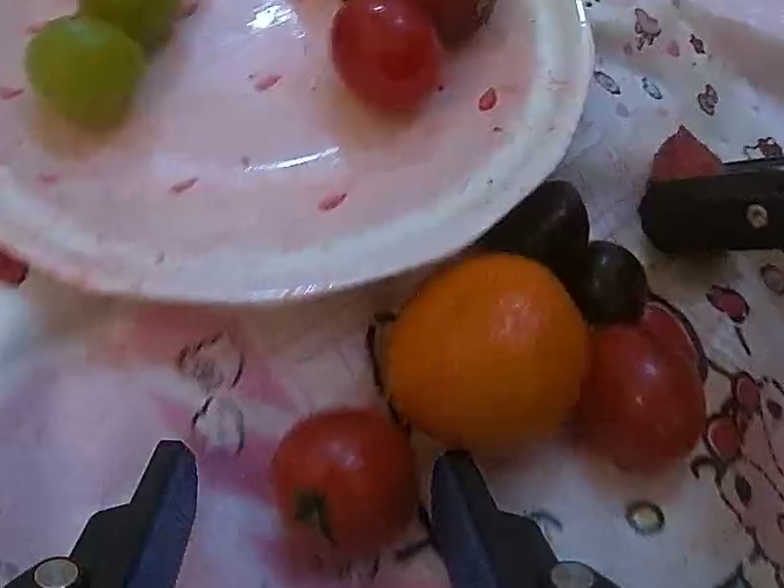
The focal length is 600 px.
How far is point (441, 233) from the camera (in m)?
0.123
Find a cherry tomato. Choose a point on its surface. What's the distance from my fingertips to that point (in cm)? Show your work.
Where the fingertips would meet: pixel (310, 466), depth: about 13.1 cm
Cherry tomato: pixel (345, 479), depth: about 11.0 cm
Forward = object depth - fingertip depth = 11.0 - 13.1 = -2.1 cm
Right of the fingertips: about 0.7 cm
Down from the fingertips: about -0.3 cm
Straight-line distance = sqrt(forward^2 + right^2 + down^2) = sqrt((-2.1)^2 + 0.7^2 + (-0.3)^2) = 2.2 cm
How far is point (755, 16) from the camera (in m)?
0.154
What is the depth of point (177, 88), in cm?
16.1
